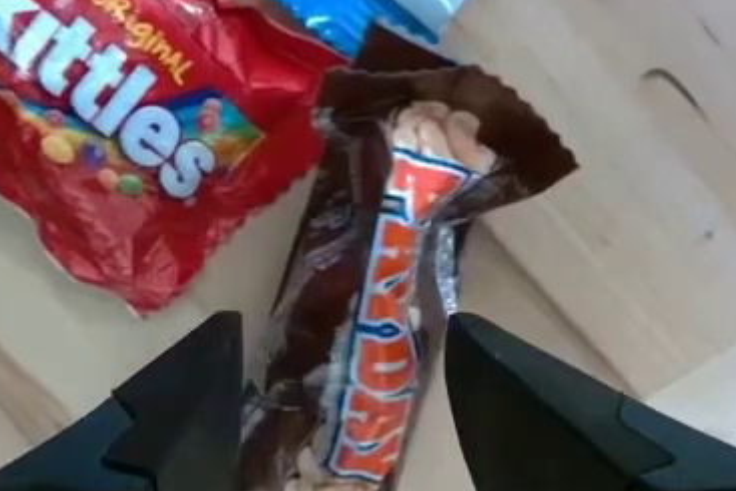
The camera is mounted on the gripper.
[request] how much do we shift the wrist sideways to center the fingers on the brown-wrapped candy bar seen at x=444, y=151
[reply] The TCP must translate sideways to align with the brown-wrapped candy bar seen at x=444, y=151, by 0.4 in to the right.
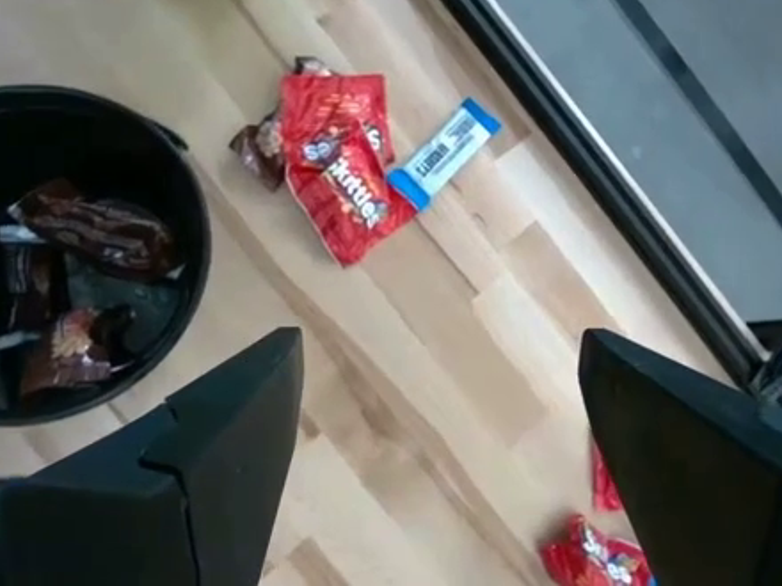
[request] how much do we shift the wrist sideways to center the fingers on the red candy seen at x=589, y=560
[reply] The TCP must translate sideways to align with the red candy seen at x=589, y=560, by 4.4 in to the right.
